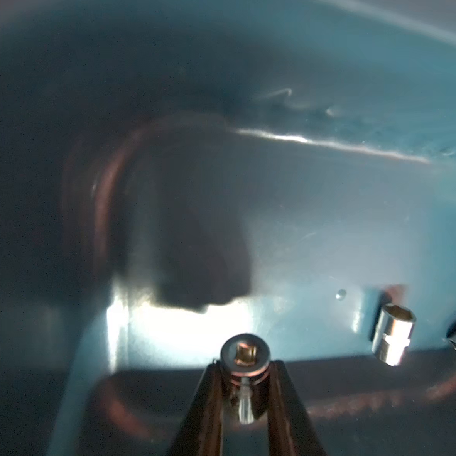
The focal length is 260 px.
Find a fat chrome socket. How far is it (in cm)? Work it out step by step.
Position in the image: (393, 331)
Edge pixels: (385, 362), (400, 306)
Size in pixels = √((400 - 385)² + (362 - 306)²) = 58 px
Actual size ≈ 2.8 cm
Depth = focal length · actual size / size in pixels = 260 · 2.8 / 58 = 12.6 cm
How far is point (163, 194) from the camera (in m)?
0.095
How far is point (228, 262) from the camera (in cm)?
10.9
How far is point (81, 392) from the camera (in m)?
0.097
